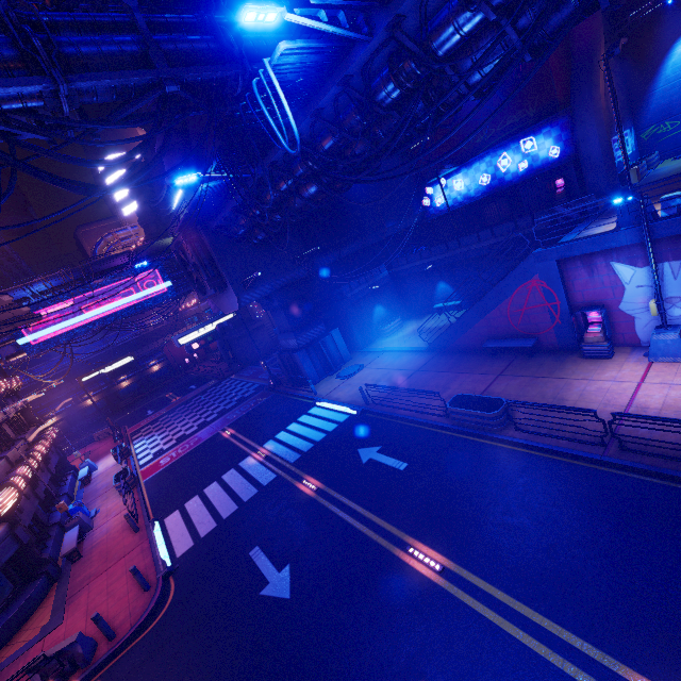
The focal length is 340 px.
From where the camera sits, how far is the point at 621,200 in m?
10.3

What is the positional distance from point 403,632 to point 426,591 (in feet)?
3.38

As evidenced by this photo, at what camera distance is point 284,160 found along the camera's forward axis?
14039 mm

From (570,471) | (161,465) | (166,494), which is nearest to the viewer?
(570,471)

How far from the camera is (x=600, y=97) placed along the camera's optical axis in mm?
19703

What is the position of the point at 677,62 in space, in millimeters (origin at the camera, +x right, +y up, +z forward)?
(21048, 17391, 21281)

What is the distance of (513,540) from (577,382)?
710 centimetres

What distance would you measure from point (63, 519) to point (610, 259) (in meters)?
30.5

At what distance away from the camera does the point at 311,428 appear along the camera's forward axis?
19047mm

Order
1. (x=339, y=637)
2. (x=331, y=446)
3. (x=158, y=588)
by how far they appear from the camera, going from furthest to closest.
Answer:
1. (x=331, y=446)
2. (x=158, y=588)
3. (x=339, y=637)

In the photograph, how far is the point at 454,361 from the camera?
738 inches

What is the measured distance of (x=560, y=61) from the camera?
22125mm

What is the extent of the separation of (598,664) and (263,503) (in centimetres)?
1157

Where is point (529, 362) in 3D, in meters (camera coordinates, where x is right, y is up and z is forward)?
(8.58, -0.99, 15.48)

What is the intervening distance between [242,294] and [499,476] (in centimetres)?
1733

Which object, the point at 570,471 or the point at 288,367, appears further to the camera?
the point at 288,367

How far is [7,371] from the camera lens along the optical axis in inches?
2163

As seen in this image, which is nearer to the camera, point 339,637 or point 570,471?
point 339,637

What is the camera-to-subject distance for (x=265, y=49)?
11070 millimetres

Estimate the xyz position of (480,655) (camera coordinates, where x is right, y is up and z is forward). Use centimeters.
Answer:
(278, -626, 676)

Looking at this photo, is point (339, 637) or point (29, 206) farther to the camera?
point (29, 206)

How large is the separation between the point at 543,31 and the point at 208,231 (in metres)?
18.1

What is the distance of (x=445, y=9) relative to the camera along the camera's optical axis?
25.3ft
